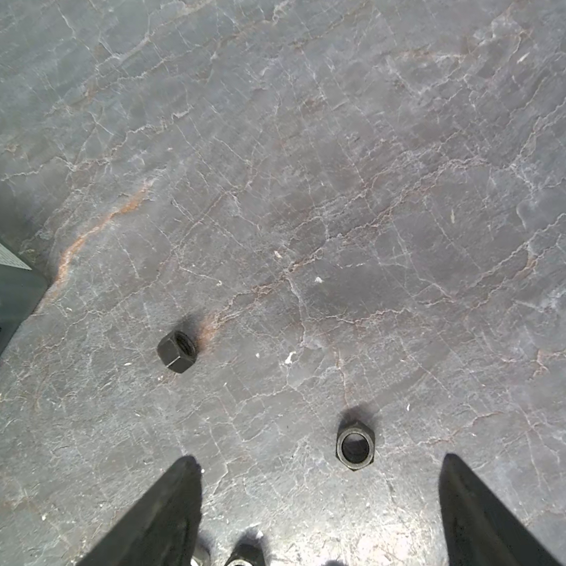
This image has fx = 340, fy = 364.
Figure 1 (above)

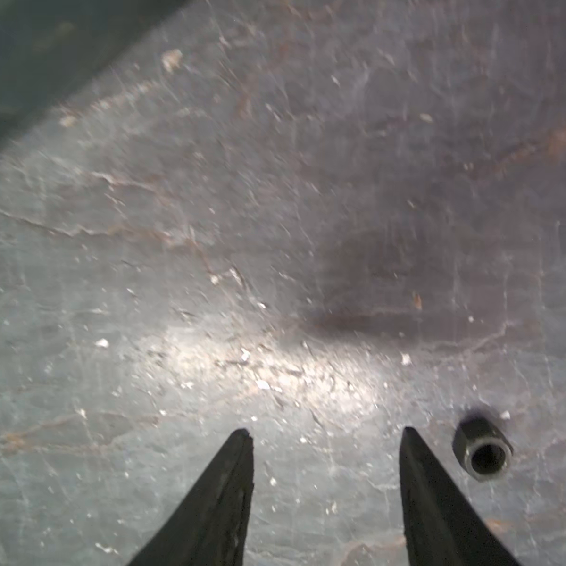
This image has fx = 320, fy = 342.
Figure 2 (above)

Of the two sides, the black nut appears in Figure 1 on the left.
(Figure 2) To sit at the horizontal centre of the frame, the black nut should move left.
